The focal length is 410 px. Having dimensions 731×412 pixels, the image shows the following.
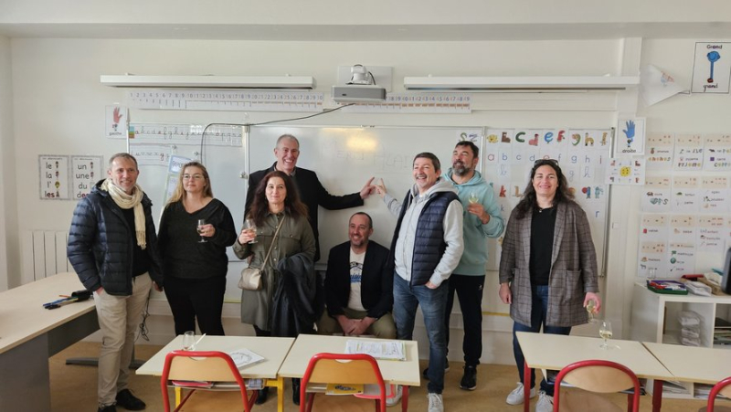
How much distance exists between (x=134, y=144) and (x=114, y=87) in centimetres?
51

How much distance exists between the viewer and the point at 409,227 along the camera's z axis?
2.56 metres

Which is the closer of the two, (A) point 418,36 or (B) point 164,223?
(B) point 164,223

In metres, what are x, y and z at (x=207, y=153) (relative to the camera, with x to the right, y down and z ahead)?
(-1.33, -0.44, 3.47)

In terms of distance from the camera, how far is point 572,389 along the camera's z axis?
2.45 m

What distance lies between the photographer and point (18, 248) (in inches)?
143

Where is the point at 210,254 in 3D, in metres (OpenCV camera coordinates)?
(-1.01, 0.31, 2.67)

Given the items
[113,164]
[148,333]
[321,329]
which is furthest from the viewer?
[148,333]

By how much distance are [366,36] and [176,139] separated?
180 cm

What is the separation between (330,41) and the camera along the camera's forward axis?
335 cm

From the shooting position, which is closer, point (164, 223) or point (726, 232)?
point (164, 223)

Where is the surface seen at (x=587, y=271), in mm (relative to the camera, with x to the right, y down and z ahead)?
(1332, 395, 2473)

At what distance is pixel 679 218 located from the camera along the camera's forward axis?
128 inches

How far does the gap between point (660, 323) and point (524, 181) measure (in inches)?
54.8

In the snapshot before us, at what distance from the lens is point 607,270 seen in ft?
10.8

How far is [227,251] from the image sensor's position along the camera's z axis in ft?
11.5

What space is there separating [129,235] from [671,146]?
12.8 feet

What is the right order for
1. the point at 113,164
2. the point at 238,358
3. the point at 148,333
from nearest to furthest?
the point at 238,358 < the point at 113,164 < the point at 148,333

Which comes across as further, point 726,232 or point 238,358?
point 726,232

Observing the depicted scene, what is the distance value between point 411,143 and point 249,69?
1467 millimetres

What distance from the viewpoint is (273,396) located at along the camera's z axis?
9.42ft

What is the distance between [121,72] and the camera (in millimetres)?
3480

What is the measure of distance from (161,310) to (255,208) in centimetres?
161
